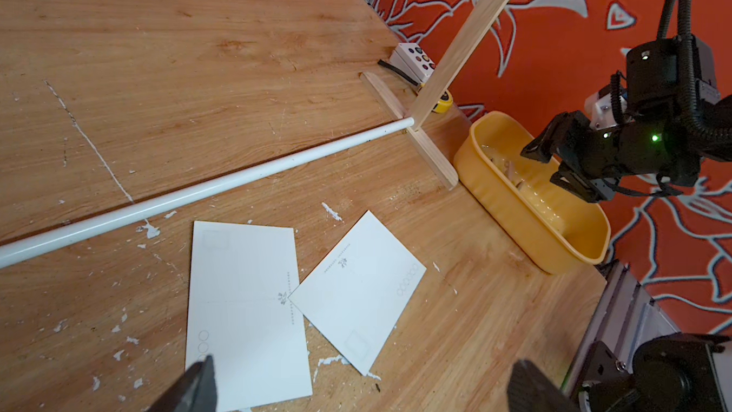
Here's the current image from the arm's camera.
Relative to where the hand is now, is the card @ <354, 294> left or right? The answer is left.
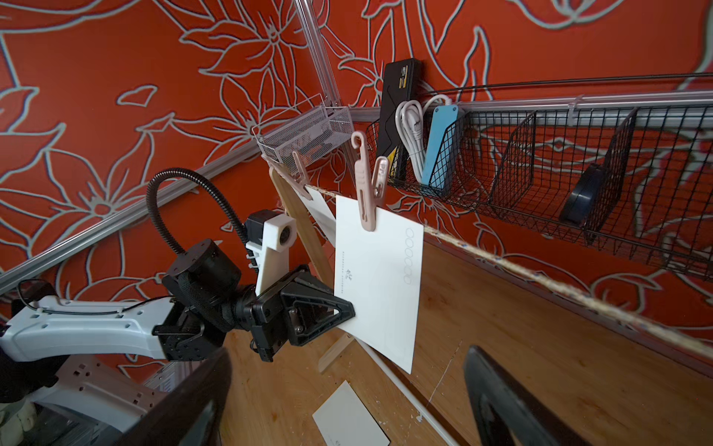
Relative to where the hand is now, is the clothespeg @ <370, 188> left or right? The answer is right.
